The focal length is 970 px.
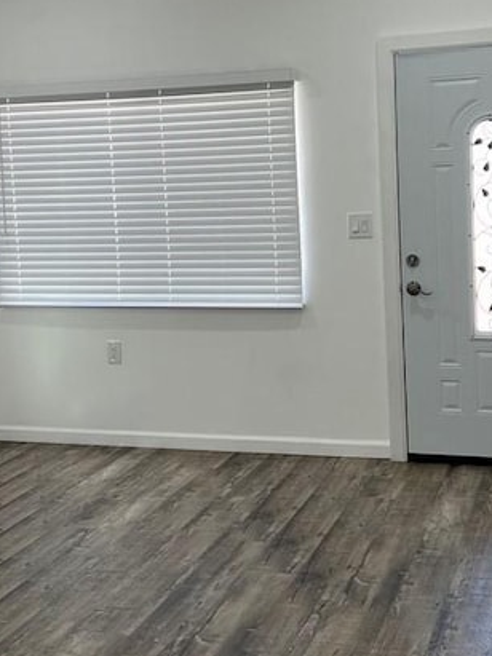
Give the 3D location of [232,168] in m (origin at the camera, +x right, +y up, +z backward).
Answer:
(-0.07, 0.80, -4.85)

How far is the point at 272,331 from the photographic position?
4897mm

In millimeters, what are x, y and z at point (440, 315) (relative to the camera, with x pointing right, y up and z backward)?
(918, 63, -4575)

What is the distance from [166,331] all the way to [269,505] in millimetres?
1230

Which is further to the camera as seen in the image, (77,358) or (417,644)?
(77,358)

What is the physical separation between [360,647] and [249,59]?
2.87 meters

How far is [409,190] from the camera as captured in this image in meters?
4.53

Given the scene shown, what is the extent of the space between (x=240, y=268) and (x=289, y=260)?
272 mm

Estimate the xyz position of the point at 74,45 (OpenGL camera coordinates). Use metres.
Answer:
(-0.90, 1.48, -5.04)

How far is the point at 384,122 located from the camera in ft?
14.8

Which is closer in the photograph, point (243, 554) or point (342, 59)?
point (243, 554)

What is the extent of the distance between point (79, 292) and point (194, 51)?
1432mm

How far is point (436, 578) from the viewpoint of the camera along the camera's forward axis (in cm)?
343

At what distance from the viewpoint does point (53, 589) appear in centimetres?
357

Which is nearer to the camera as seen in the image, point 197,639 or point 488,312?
point 197,639

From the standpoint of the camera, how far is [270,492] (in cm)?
444

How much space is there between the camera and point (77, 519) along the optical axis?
14.0 ft

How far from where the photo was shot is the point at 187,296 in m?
5.06

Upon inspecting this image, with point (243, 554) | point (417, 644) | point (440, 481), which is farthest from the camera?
point (440, 481)

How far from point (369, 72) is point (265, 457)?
197cm

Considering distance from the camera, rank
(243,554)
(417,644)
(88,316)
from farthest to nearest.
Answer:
(88,316)
(243,554)
(417,644)

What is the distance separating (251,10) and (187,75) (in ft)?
1.51

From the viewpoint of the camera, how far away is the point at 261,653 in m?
3.01
